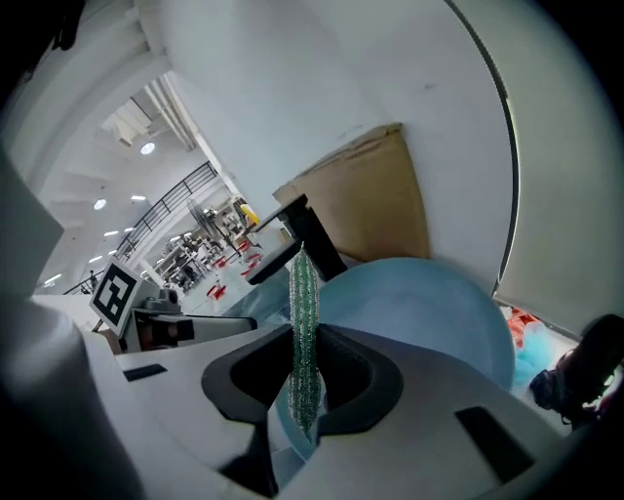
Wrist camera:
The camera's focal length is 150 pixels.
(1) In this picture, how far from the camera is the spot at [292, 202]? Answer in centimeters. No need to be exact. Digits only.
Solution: 22
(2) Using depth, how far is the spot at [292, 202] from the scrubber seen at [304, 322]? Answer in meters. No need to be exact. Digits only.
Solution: 0.17
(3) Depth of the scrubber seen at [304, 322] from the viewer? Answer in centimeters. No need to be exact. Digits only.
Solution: 10
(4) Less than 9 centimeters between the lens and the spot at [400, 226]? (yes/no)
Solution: no
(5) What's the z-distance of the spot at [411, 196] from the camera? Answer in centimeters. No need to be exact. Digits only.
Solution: 14
